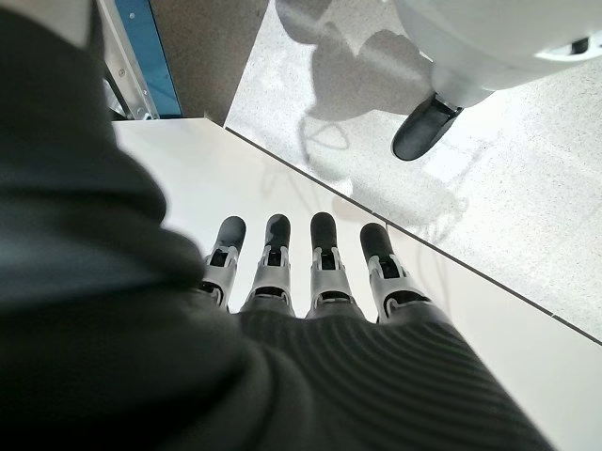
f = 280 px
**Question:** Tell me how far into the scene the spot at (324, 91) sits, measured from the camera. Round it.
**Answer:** About 55 cm.

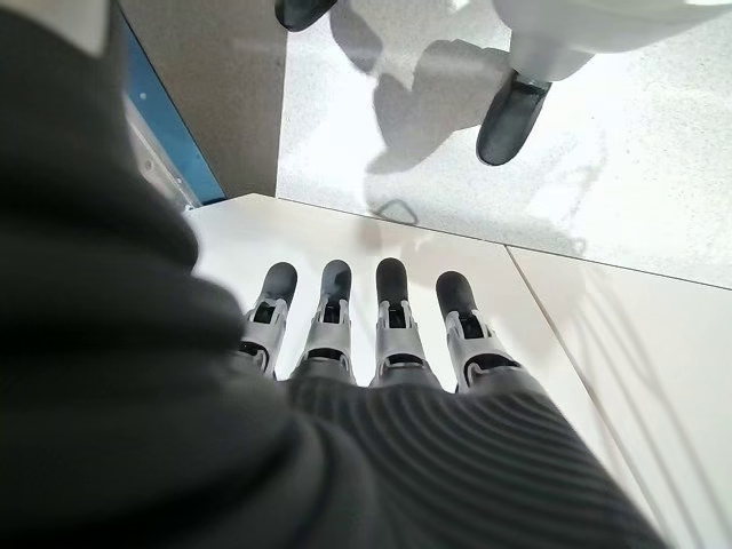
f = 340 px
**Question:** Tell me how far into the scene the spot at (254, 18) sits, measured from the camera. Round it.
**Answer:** About 56 cm.

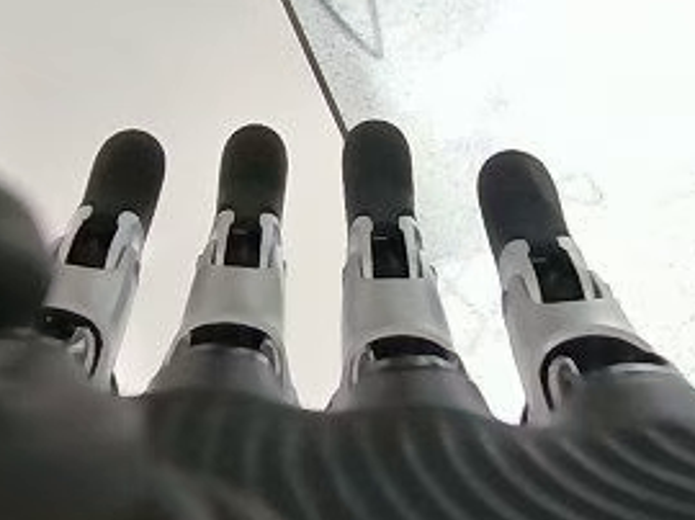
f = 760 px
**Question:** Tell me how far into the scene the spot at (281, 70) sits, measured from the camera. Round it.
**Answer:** About 45 cm.

